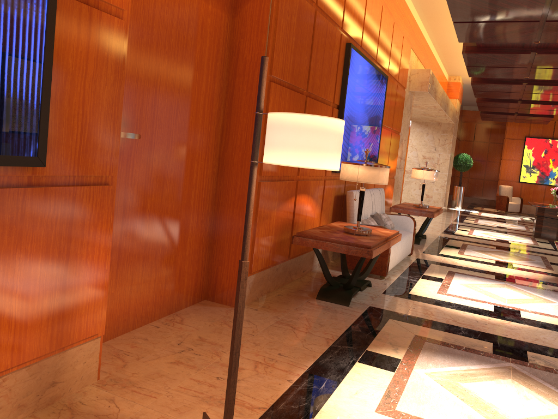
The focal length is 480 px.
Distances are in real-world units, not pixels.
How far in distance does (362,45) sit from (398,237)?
2512 mm

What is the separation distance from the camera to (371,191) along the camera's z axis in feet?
20.7

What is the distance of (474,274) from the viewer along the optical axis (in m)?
6.23

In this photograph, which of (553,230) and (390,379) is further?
(553,230)

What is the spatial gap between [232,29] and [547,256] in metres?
7.13

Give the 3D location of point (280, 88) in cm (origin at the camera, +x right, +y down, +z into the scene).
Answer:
(2, -84, 401)

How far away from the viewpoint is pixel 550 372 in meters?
3.29

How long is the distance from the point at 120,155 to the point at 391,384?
2.12 meters

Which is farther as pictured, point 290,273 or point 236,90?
point 290,273

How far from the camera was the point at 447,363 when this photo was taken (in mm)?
3260

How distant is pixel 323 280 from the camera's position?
5.12 meters

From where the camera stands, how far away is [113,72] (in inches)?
90.6

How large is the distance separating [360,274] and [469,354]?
61.9 inches

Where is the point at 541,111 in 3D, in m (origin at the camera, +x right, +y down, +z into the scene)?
(7.64, -2.29, 14.07)

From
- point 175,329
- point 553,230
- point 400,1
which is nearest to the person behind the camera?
point 175,329

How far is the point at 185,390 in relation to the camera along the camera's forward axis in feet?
8.31

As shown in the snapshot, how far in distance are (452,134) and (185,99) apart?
42.3 ft

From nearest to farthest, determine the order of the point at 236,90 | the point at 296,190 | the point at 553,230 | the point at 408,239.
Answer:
the point at 236,90
the point at 296,190
the point at 408,239
the point at 553,230

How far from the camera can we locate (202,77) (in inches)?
142

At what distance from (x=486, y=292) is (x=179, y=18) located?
427cm

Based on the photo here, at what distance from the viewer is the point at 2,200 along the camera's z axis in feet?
6.13

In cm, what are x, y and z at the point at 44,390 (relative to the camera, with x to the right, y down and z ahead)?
(-108, 92, 223)

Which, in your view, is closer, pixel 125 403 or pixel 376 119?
pixel 125 403
